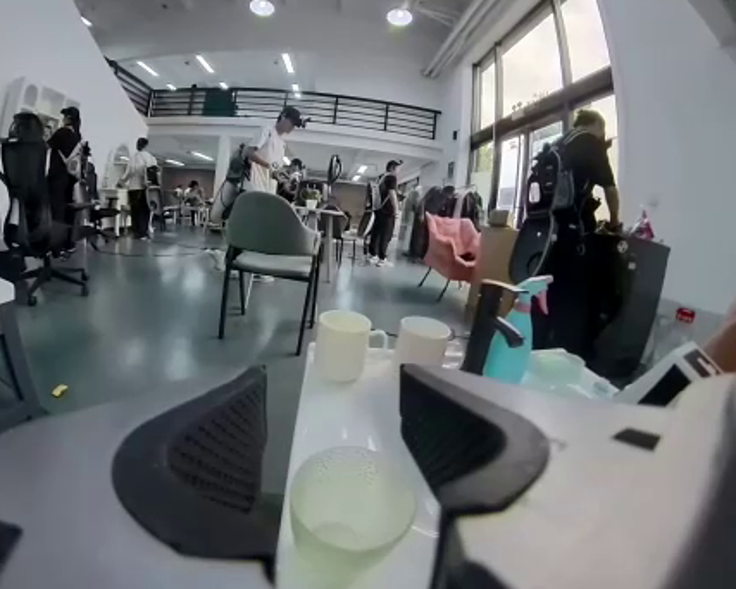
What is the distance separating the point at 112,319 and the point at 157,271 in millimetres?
1087

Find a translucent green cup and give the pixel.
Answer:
[350, 505]

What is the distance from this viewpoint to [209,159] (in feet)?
17.34

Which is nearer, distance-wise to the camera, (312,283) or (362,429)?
(362,429)

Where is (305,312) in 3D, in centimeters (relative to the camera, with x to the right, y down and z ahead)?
(-31.2, 9.7, 131.0)

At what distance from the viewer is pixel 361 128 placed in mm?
5264

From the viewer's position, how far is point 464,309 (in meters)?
2.45

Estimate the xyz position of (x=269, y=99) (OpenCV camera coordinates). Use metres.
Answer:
(-2.310, -4.685, 4.843)

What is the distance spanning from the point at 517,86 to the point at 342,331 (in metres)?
5.16

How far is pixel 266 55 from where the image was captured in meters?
4.41

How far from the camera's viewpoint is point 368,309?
2120 mm

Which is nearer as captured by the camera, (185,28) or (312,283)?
(312,283)

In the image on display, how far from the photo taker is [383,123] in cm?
534.3

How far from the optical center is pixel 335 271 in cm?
318.2

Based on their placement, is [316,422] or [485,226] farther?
[485,226]

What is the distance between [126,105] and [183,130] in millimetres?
2331

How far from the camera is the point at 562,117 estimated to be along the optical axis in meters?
2.55

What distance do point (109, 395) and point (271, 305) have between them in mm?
1238
